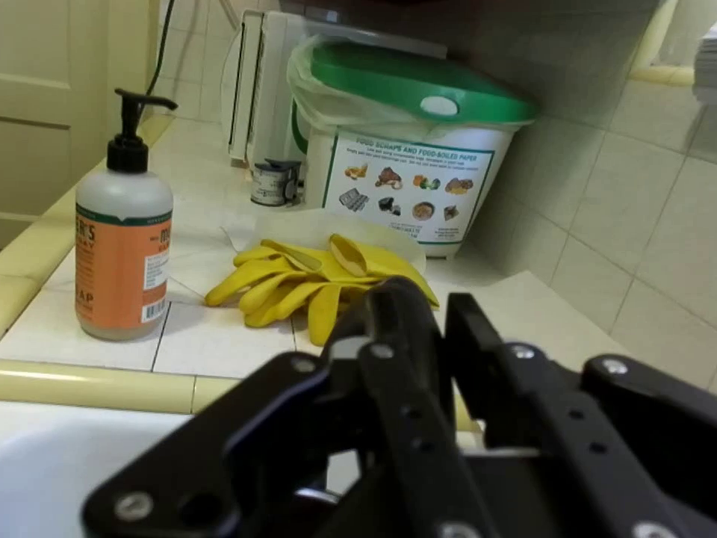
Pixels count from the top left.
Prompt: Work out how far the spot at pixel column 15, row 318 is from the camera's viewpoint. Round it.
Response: About 40 centimetres.

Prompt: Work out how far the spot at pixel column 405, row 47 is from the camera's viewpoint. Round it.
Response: About 83 centimetres.

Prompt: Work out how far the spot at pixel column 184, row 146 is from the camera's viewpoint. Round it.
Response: About 102 centimetres.

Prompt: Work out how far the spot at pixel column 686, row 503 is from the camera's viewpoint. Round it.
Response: About 11 centimetres.

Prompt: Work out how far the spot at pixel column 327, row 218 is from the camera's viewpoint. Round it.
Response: About 58 centimetres.

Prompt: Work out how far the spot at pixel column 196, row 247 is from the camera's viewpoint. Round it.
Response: About 59 centimetres.

